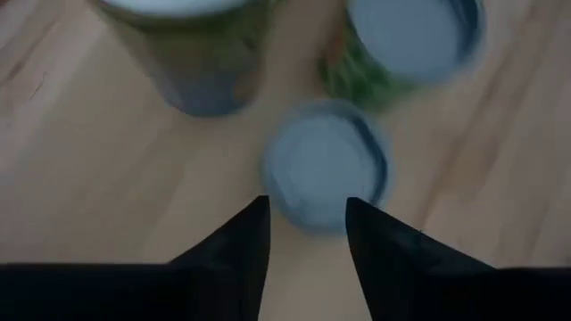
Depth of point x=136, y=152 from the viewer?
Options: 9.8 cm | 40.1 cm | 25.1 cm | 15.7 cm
15.7 cm
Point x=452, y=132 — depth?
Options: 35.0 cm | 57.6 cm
35.0 cm
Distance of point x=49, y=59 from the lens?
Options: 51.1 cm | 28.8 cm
28.8 cm
